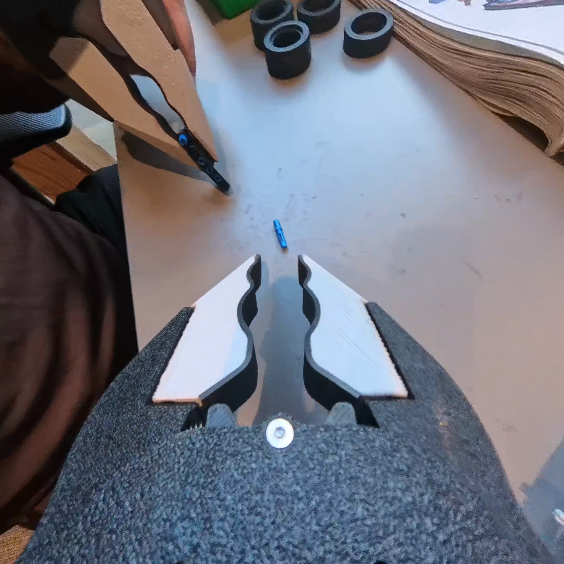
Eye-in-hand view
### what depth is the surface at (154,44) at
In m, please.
0.143 metres

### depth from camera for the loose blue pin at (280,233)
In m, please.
0.175 metres

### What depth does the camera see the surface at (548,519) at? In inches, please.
4.3 inches

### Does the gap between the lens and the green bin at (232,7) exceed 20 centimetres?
yes

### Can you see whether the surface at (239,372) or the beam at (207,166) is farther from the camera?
the beam at (207,166)

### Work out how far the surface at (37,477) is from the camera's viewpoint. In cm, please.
19.8 centimetres

